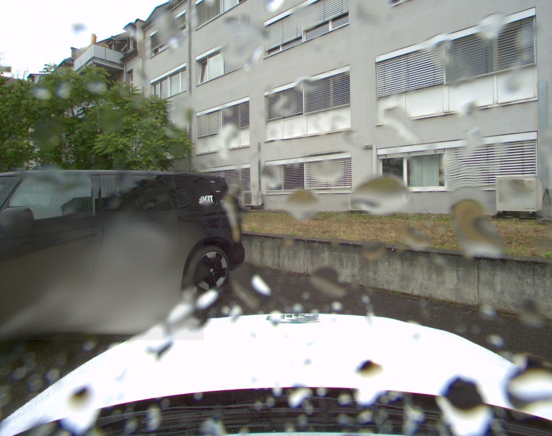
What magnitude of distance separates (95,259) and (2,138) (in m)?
13.4

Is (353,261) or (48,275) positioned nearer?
(48,275)

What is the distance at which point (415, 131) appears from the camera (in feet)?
31.5

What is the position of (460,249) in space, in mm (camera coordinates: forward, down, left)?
(4391, 422, -2570)

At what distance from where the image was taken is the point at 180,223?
465 cm

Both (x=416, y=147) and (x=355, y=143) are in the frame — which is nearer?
(x=416, y=147)

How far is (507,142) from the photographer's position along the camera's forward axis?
8.08 meters

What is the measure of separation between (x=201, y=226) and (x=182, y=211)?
1.20 feet

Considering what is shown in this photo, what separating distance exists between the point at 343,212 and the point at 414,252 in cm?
643

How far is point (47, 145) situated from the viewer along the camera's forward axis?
14825mm

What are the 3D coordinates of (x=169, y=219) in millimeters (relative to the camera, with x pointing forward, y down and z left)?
(4648, 17, 1507)

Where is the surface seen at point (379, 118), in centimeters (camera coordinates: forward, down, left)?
(1048, -331, -352)

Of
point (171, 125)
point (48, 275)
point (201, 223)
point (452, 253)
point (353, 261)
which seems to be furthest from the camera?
point (171, 125)

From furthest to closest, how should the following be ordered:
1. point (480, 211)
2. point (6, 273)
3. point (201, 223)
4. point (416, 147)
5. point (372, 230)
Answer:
point (416, 147), point (480, 211), point (372, 230), point (201, 223), point (6, 273)

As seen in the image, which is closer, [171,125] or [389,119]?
[389,119]

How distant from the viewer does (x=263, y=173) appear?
1413 cm

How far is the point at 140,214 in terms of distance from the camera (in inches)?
165

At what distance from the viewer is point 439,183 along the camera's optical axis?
9.75 meters

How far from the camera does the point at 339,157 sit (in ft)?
37.7

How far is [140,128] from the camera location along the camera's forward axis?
47.5 feet

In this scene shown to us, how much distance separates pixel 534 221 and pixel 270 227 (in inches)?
232

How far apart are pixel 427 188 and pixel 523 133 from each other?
9.09 feet

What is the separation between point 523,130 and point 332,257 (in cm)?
647
